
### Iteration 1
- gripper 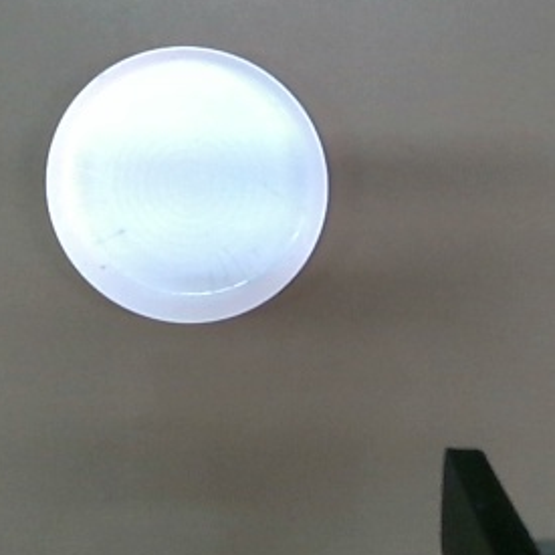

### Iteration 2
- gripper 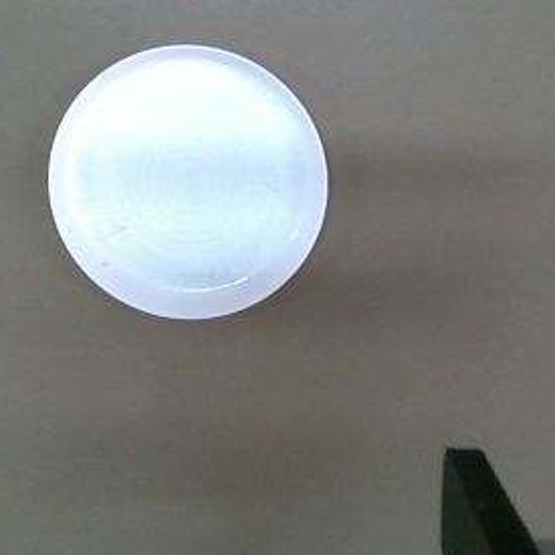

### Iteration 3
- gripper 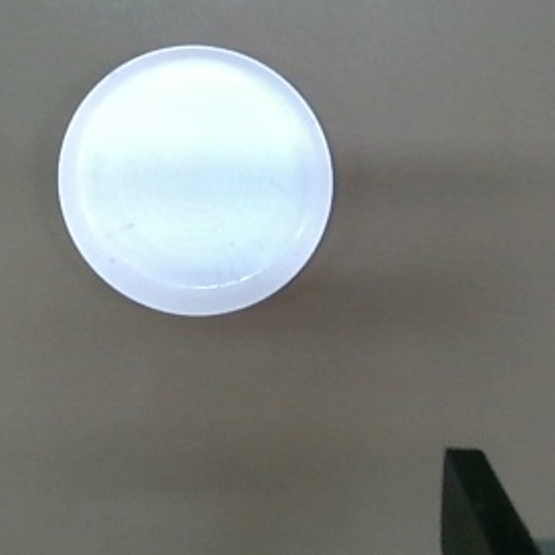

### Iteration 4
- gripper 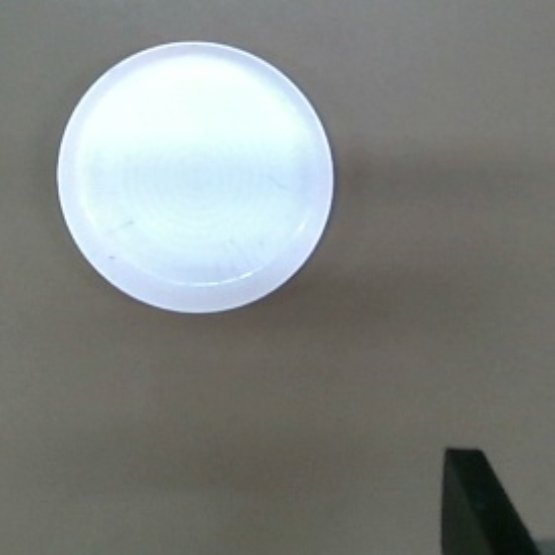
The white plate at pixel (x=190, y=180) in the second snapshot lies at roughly 0.530 m from the camera.
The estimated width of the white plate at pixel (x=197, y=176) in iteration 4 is 0.186 m.
